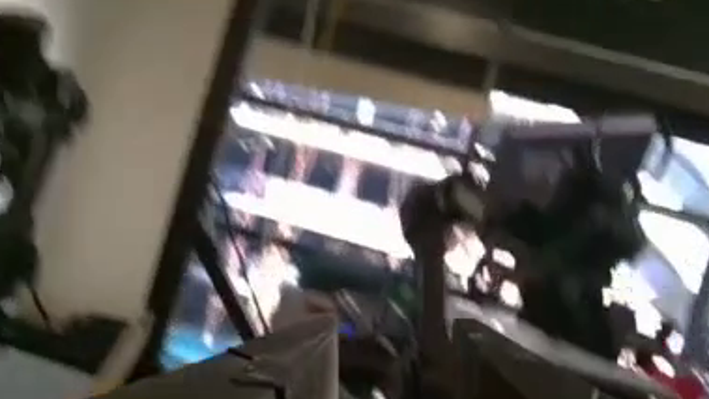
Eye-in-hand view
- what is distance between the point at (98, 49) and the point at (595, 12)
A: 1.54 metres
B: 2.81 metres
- B
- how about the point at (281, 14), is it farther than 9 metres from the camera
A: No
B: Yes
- A
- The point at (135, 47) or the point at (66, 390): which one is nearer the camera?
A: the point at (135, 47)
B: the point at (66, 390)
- B
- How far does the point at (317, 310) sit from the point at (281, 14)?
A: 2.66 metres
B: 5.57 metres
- A
